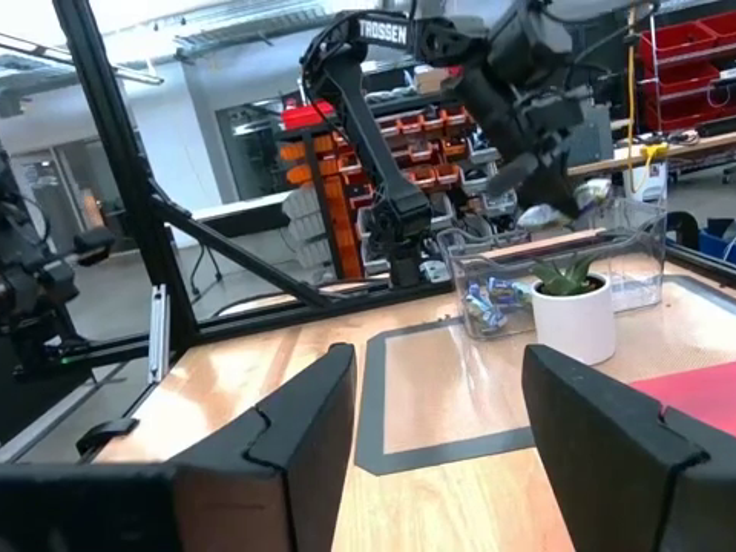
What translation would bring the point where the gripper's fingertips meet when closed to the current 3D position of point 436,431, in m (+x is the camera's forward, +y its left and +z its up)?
(0.318, -0.044, -0.116)

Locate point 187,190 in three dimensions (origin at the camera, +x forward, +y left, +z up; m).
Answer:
(5.201, 1.845, 0.874)

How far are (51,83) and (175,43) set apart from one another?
46.04 inches

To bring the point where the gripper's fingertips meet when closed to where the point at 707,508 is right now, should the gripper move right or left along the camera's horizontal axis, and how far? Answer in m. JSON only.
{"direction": "right", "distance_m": 0.021}

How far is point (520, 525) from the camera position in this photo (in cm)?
30.8

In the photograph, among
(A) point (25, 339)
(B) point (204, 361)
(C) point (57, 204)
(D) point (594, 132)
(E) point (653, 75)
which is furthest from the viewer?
(C) point (57, 204)

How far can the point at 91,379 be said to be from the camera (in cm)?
328.1

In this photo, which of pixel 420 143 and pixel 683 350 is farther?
pixel 420 143

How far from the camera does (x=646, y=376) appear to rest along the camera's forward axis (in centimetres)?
42.7

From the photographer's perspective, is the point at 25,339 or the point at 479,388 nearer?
the point at 479,388

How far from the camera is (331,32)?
0.700 metres

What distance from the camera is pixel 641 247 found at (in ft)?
1.700

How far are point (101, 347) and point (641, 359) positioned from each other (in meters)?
0.800

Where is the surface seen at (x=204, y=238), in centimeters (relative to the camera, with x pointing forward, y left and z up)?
(74.8, 24.1, 5.5)

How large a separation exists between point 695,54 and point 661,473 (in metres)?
4.976

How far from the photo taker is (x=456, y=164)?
2301 mm

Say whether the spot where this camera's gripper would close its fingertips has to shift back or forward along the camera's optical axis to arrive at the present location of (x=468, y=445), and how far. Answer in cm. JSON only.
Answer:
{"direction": "forward", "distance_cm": 28.9}

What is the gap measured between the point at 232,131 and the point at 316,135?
285.8 centimetres

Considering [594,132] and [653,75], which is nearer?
[594,132]

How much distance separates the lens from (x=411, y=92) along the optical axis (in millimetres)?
2241

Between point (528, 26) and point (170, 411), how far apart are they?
572 mm

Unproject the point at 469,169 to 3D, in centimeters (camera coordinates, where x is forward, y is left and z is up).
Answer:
(226.7, -47.2, 49.0)

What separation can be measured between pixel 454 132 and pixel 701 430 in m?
2.312

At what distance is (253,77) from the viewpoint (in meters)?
5.118

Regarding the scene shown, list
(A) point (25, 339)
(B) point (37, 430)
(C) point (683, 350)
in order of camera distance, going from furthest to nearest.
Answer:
(B) point (37, 430) > (A) point (25, 339) > (C) point (683, 350)

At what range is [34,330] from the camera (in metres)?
0.801

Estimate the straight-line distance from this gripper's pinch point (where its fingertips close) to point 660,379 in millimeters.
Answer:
258
